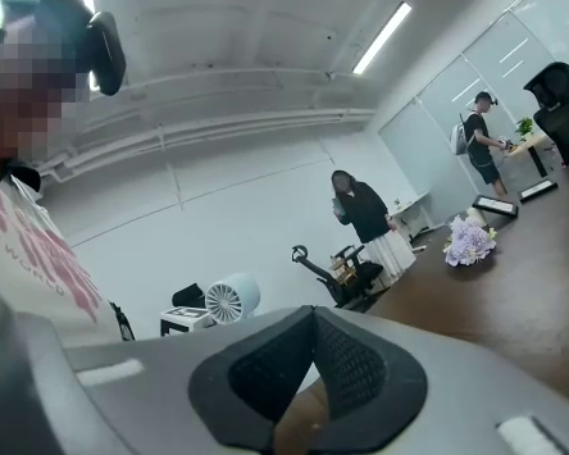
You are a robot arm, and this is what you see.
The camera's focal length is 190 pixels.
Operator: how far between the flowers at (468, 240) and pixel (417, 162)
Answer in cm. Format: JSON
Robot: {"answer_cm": 370}
